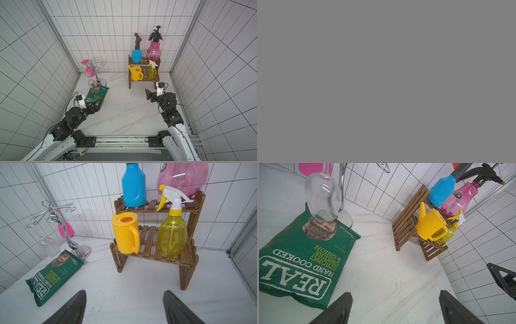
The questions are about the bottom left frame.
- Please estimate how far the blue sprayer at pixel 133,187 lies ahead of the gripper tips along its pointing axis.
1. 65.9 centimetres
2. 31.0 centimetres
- 2
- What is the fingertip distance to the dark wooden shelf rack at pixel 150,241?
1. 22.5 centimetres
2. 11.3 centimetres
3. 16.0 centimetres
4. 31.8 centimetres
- 4
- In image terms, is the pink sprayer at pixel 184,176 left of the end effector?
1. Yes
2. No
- 2
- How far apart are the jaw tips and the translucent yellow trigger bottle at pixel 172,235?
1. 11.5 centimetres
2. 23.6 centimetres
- 2
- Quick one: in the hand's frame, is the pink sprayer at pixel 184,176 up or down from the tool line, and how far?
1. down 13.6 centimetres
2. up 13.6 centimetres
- 2
